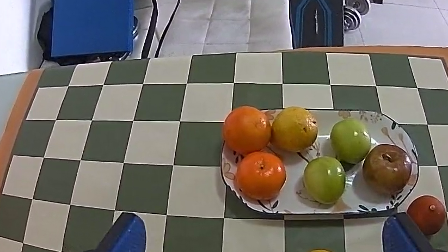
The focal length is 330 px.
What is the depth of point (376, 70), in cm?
54.9
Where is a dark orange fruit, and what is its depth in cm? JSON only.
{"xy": [427, 214], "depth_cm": 36.5}
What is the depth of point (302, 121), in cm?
42.0
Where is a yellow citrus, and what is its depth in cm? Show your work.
Position in the image: (295, 129)
Endpoints: (271, 128), (317, 130)
Size in pixels = sqrt((317 - 271)**2 + (130 - 128)**2) = 46 px
Real size ~ 6.0 cm
Distance = focal length * real size / size in pixels = 330 * 6.0 / 46 = 43.0 cm
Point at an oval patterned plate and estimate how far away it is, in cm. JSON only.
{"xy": [374, 210], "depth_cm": 39.2}
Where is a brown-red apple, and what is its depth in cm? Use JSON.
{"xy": [387, 168], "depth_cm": 38.4}
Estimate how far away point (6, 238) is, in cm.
38.7
